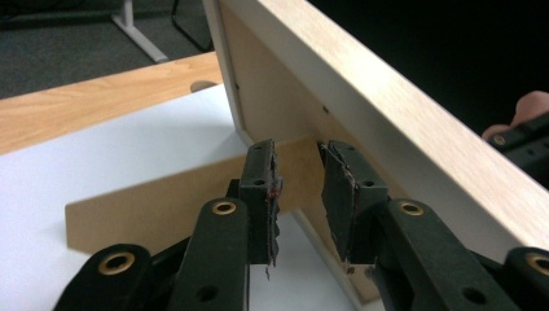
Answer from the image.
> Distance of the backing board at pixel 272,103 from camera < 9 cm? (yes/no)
no
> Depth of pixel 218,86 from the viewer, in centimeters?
The camera is 39.3 cm from pixel 218,86.
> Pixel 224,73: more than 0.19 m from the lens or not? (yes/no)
yes
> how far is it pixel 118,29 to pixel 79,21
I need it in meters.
I'd say 0.179 m.
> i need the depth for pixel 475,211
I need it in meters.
Maybe 0.080 m.
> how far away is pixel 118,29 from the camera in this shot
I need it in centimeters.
Approximately 147.1 cm.
